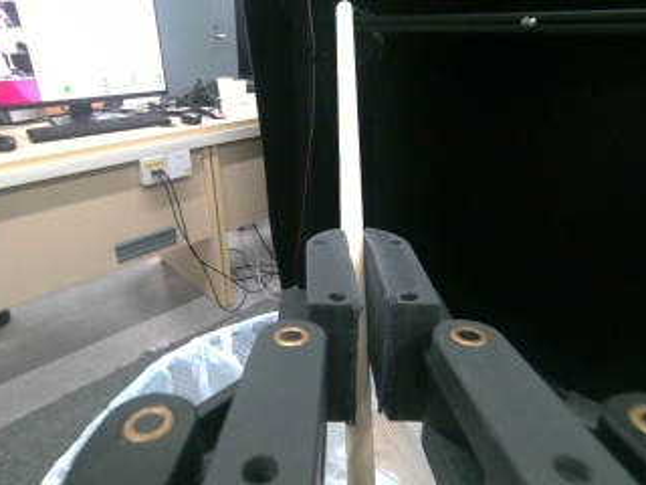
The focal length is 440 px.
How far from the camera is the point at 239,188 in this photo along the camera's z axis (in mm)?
1634

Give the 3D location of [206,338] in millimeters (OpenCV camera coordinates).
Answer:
(-71, 58, 264)

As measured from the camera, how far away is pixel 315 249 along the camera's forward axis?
0.330ft

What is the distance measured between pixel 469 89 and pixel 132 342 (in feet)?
4.57

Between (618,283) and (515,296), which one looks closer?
(618,283)

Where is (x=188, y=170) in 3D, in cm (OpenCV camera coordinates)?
(-45.3, -24.1, 146.2)

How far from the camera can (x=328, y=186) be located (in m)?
1.43

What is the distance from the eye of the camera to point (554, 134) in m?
0.96

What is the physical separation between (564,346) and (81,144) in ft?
4.70

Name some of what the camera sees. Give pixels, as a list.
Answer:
- stick (348,152)

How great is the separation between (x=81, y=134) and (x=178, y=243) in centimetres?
46.6

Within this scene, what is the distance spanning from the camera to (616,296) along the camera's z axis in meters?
0.96

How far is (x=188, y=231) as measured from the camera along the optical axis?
1553 mm

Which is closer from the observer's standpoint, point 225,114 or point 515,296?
point 515,296

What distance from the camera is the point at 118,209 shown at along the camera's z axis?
135.3 centimetres

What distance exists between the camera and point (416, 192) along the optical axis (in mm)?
1322

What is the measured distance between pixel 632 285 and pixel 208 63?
463.5 centimetres

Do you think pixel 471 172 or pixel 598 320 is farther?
pixel 471 172
